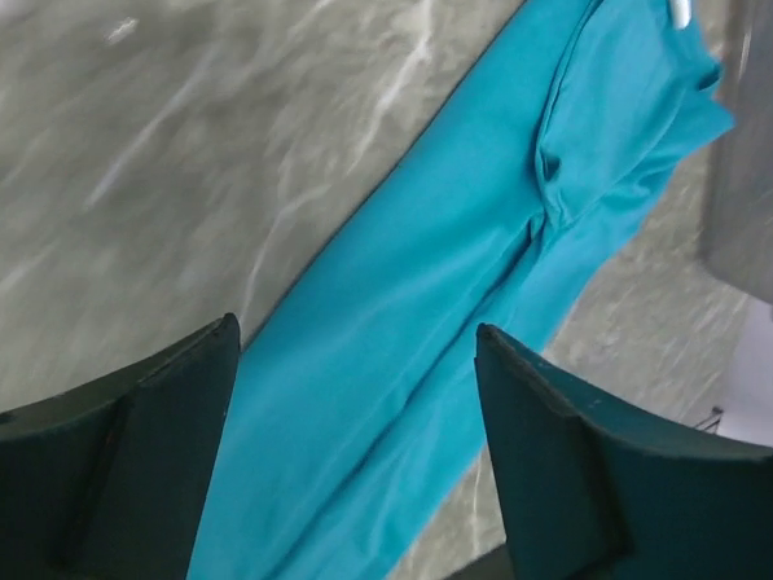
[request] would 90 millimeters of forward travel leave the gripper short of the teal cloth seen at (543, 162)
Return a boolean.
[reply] True
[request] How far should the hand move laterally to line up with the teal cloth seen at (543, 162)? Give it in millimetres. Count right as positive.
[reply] +109
